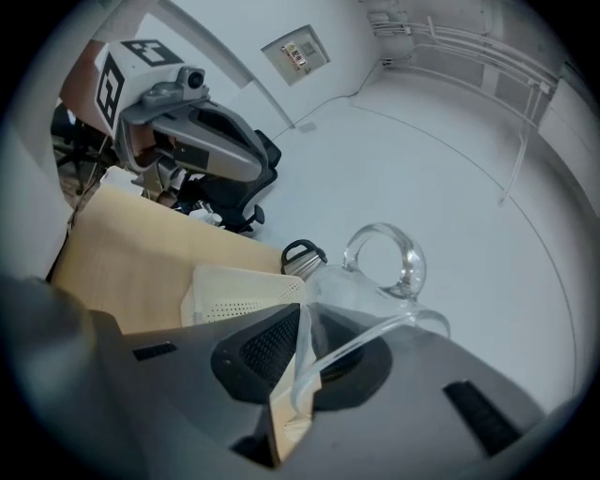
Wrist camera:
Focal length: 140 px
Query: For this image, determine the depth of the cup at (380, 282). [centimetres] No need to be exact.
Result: 69 centimetres
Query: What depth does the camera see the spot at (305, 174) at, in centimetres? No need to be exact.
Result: 119 centimetres
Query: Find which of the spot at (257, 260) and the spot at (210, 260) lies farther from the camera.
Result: The spot at (257, 260)
